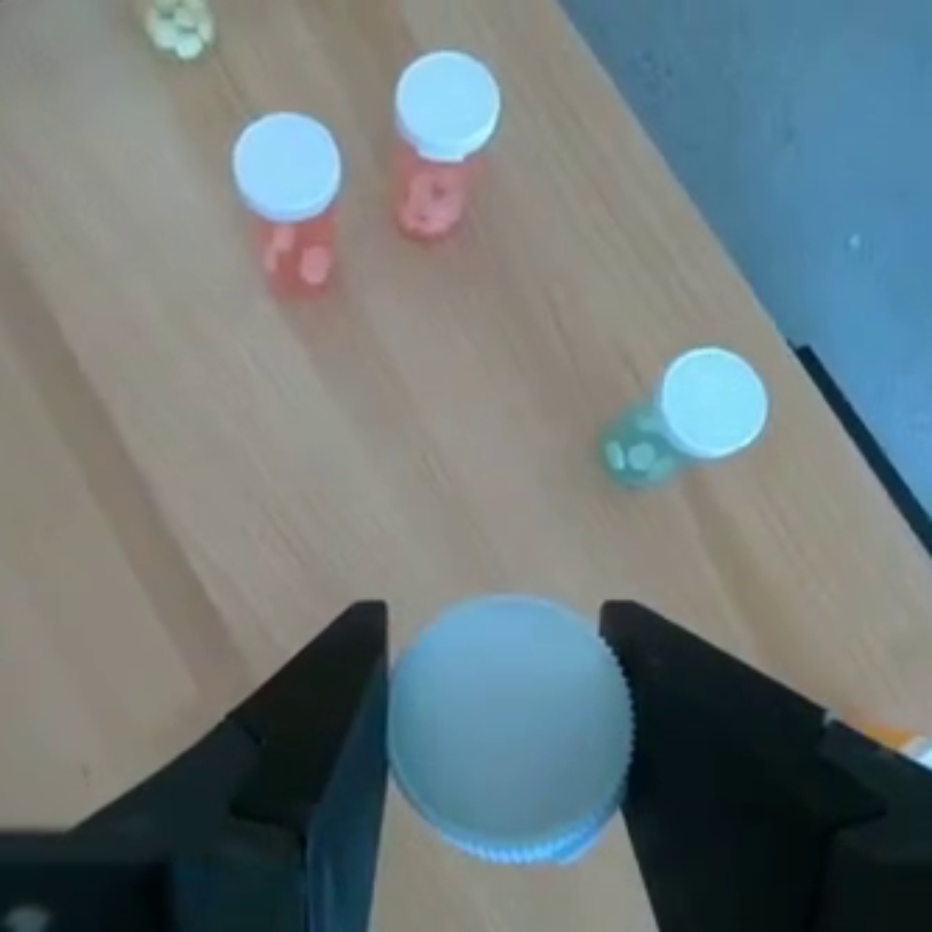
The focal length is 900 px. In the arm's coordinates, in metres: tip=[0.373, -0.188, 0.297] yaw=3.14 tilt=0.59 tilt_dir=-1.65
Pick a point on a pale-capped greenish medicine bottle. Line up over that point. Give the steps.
Pale-capped greenish medicine bottle: at (512, 732)
Going straight down, the gripper lands at: (474, 654)
Error right in the picture ≈ 0.001 m
Error up in the picture ≈ -0.009 m
Picture right, in the arm's axes = (cos(yaw), sin(yaw)) = (cos(3.14), sin(3.14)) = (-1.000, 0.002)
Picture up, in the arm's axes = (-sin(yaw), cos(yaw)) = (-0.002, -1.000)
Move = error right · picture right + error up · picture up = 0.001 · (-1.000, 0.002) + (-0.009) · (-0.002, -1.000) = (-0.001, 0.009) m
New position = tip + move = (0.373, -0.188) + (-0.001, 0.009) = (0.372, -0.179) m
Length of the move = √((-0.001)² + 0.009²) = 0.009 m
Already lined up (within 0.02 m)? 0.009 < 0.02, so yes
